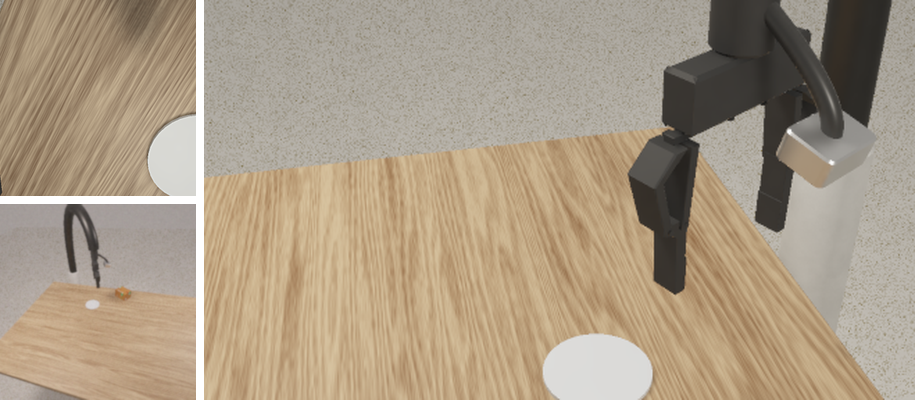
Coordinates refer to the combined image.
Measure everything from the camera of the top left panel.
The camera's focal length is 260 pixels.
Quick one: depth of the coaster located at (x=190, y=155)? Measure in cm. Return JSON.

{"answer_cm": 23.8}

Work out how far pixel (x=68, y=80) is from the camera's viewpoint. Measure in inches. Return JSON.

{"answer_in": 9.1}

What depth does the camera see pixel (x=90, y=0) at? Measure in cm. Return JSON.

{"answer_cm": 21.2}

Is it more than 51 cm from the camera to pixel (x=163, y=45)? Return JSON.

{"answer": false}

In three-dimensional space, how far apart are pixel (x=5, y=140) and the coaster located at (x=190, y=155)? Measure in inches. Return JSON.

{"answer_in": 7.0}

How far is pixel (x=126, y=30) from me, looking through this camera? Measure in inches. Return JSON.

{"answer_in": 8.5}

